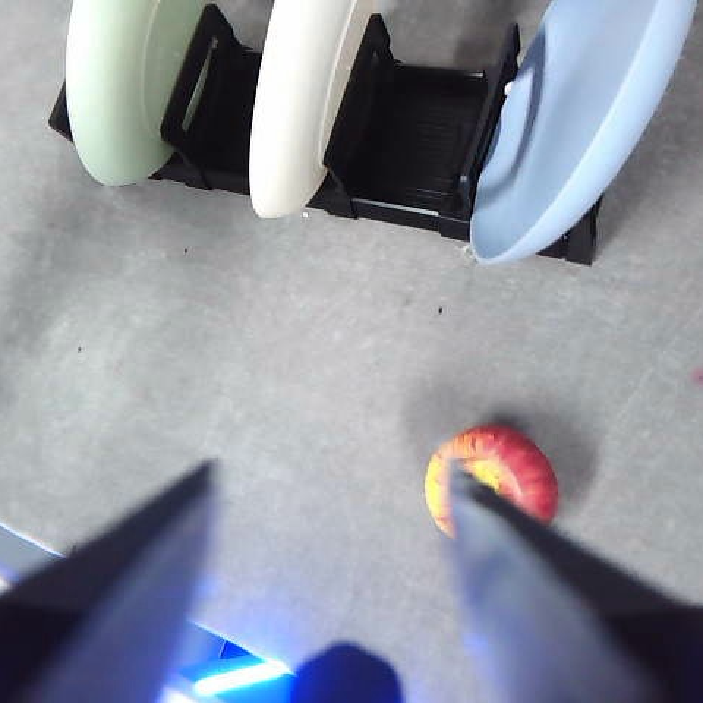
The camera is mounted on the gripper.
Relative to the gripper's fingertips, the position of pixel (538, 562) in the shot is lower.
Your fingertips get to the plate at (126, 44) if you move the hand 12.5cm to the left, 9.9cm up and 32.5cm forward.
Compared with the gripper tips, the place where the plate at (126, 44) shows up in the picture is higher.
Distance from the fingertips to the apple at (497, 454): 23.9cm.
